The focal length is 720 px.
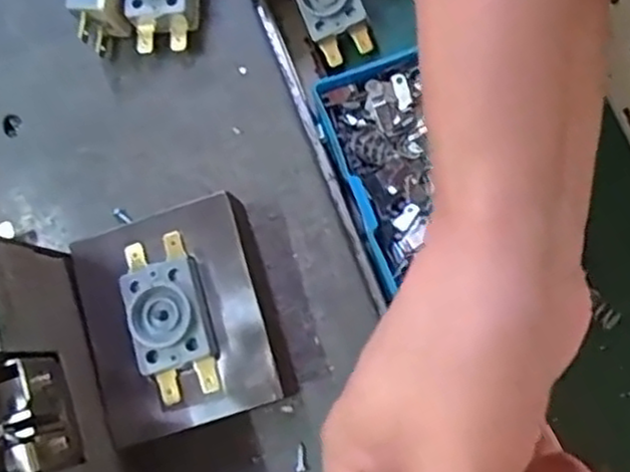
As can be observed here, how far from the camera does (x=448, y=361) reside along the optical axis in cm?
18.7

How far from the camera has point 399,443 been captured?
0.196 metres

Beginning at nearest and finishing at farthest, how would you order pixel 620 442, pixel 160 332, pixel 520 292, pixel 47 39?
pixel 520 292, pixel 160 332, pixel 620 442, pixel 47 39

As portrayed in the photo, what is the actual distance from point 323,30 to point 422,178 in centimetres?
8.2

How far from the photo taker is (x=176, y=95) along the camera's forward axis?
31.1 centimetres

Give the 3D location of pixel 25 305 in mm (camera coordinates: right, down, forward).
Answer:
(-95, 23, 241)

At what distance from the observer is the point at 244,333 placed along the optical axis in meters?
0.267

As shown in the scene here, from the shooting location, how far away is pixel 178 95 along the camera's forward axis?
311 mm

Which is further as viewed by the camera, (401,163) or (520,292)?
(401,163)

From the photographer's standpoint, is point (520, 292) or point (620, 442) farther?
point (620, 442)

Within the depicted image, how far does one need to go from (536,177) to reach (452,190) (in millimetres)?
23

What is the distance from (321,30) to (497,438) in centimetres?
20.7

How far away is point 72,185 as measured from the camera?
1.027 feet

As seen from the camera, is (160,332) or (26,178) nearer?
(160,332)

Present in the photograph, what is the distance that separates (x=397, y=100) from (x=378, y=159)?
0.026m

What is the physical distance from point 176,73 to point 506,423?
0.669ft

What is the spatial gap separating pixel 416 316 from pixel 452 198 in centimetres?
3.5

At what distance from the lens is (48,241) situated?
0.312 metres

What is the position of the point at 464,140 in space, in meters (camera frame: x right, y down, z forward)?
(0.043, -0.027, 0.206)

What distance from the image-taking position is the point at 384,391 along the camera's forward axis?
8.01 inches

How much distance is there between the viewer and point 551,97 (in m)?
0.206

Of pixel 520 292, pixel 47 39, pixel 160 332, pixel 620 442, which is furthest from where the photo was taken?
pixel 47 39

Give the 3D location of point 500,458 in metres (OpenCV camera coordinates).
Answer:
(0.048, 0.057, 0.187)
